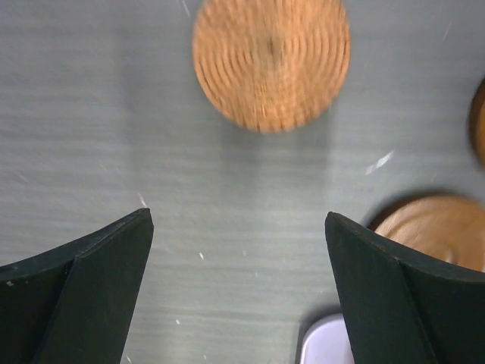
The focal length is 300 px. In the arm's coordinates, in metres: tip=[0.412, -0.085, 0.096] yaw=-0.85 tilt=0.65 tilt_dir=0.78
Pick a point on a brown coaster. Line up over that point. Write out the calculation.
Brown coaster: pixel (271, 58)
Going straight down, the gripper lands at: (244, 179)
Gap right in the image ≈ 0.018 m
Gap up in the image ≈ 0.088 m
Image right, in the arm's axes = (cos(yaw), sin(yaw)) = (cos(-0.85), sin(-0.85)) = (0.660, -0.751)
Image up, in the arm's axes = (-sin(yaw), cos(yaw)) = (0.751, 0.660)
Move = gap right × image right + gap up × image up = 0.018 × (0.660, -0.751) + 0.088 × (0.751, 0.660) = (0.078, 0.045) m
Goal = tip + move = (0.412, -0.085) + (0.078, 0.045) = (0.490, -0.040) m
Distance to move = √(0.078² + 0.045²) = 0.090 m
Lined up to begin with (within 0.02 m)? 0.090 ≥ 0.02, so no
